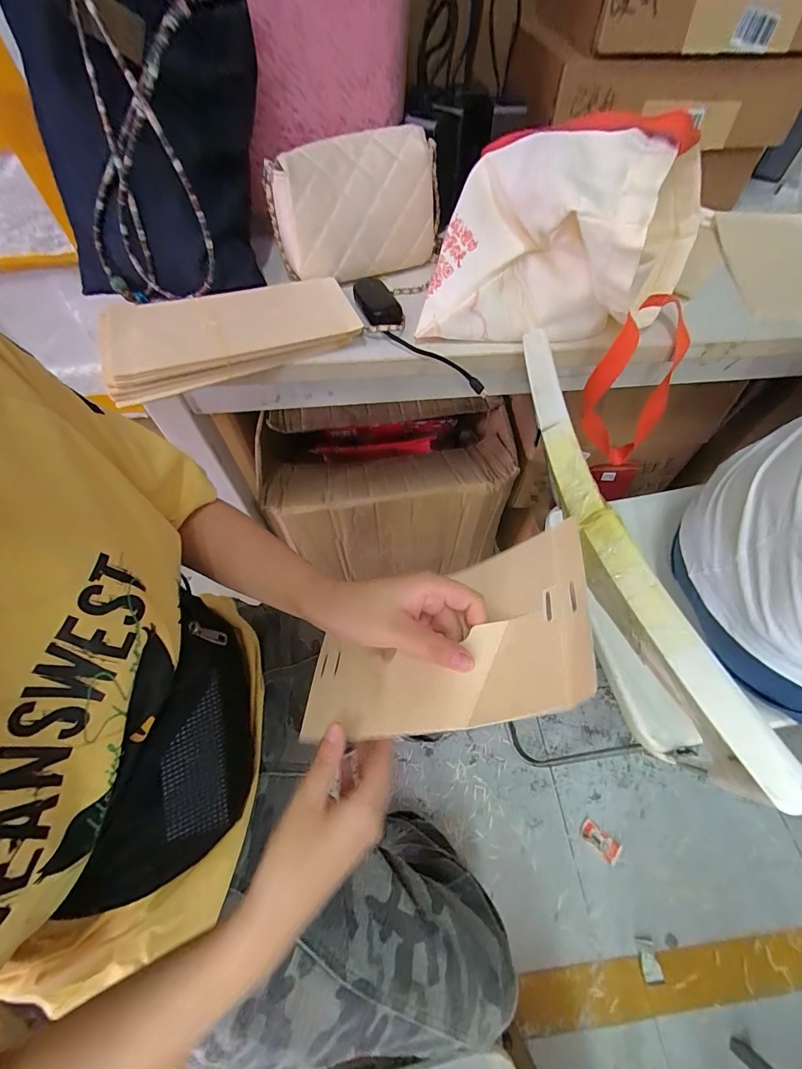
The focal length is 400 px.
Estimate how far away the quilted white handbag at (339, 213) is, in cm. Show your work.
Edge pixels: (265, 192), (437, 193)
Real span ≈ 21.6 cm
Apparent span = √((437 − 265)² + (193 − 192)²) = 172 px
Depth = focal length × real span / apparent span = 400 × 21.6 / 172 = 50.2 cm
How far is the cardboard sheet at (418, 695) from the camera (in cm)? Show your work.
Edge pixels: (309, 688), (592, 635)
Real span ≈ 21.6 cm
Apparent span = √((592 − 309)² + (688 − 635)²) = 288 px
Depth = focal length × real span / apparent span = 400 × 21.6 / 288 = 30.0 cm
